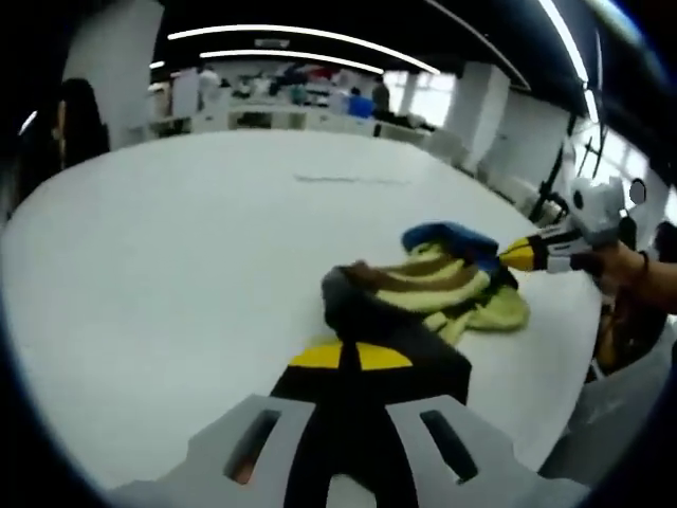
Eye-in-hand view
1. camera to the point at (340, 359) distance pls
It's 9.5 cm away.
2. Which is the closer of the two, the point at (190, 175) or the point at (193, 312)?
The point at (193, 312) is nearer the lens.
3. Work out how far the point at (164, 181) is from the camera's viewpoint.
34.0 cm, roughly.
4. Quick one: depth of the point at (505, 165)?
Its depth is about 341.0 cm.
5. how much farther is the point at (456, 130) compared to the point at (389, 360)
The point at (456, 130) is 359.1 cm farther back.
